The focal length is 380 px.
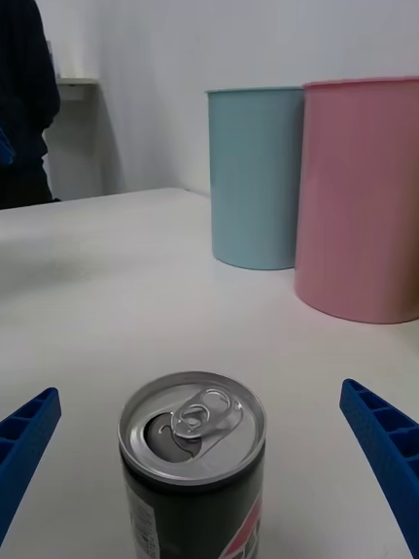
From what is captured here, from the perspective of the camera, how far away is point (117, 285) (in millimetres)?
482

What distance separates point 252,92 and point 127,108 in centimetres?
95.1

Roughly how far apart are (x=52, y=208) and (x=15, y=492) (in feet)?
2.82

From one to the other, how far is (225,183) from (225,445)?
40.2 centimetres

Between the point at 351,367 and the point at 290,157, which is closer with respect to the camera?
the point at 351,367

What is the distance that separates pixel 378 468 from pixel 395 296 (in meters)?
0.30

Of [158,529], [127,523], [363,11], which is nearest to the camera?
[158,529]

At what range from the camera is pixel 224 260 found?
1.768 ft

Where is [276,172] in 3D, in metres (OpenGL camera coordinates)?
(0.079, 0.126, -0.455)

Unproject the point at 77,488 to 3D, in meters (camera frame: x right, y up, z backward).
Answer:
(-0.079, -0.125, -0.221)

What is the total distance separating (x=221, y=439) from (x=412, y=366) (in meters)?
0.26

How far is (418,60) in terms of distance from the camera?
0.47m

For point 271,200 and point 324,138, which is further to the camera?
point 271,200

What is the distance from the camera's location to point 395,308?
382 millimetres

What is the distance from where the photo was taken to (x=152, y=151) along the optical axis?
45.70 inches

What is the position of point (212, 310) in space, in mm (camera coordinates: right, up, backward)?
(3, -34, -421)

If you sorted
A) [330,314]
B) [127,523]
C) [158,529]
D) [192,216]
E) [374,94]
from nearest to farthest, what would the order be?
[158,529], [127,523], [374,94], [330,314], [192,216]

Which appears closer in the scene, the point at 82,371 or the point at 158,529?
the point at 158,529

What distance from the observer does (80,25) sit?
1458 mm

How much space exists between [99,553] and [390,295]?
323 mm

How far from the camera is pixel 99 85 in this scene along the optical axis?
4.672ft

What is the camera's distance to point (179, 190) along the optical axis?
1043mm

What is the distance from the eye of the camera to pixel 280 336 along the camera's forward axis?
370mm
